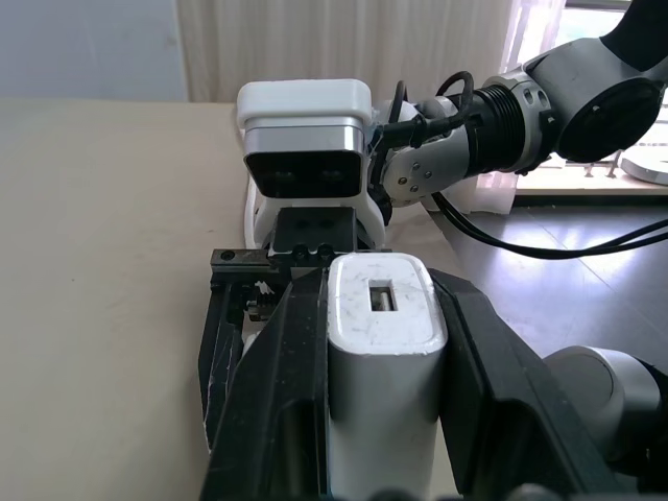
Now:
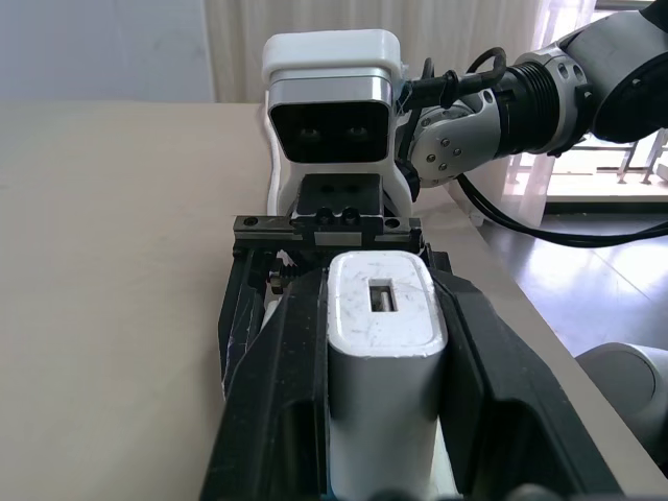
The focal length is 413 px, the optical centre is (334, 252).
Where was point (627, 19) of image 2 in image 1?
[589, 46]
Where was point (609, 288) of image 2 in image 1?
[575, 279]
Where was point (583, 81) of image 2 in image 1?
[547, 107]
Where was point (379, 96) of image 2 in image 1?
[351, 145]
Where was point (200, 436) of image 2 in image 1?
[184, 470]
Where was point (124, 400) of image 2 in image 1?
[107, 434]
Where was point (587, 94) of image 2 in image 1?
[550, 119]
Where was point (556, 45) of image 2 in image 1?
[523, 69]
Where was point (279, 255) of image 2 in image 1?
[256, 284]
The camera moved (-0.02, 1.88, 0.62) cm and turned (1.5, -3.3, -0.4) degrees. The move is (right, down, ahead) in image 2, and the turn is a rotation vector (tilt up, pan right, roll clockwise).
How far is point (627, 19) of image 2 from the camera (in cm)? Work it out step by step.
In image 1: (589, 46)
Lens distortion: small
Corrected for the turn = (589, 46) rotated by (-1.5, 3.3, 0.4) degrees = (621, 54)
Shift in y = 54 − 19 = 35 px
Pixels from centre = 54 − 252 = -198 px
Depth = (focal length × move down − pixels from centre × move ahead) / shift = (413 × 1.88 − (-198) × 0.62) / 35 = (776.44 − (-122.76)) / 35 = 899.2 / 35 = 25.7 cm
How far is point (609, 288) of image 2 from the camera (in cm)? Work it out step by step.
In image 1: (575, 279)
Lens distortion: small
Corrected for the turn = (575, 279) rotated by (-1.5, 3.3, 0.4) degrees = (608, 293)
Shift in y = 293 − 288 = 5 px, too small to triangulate
Depth ≈ 143.5 cm
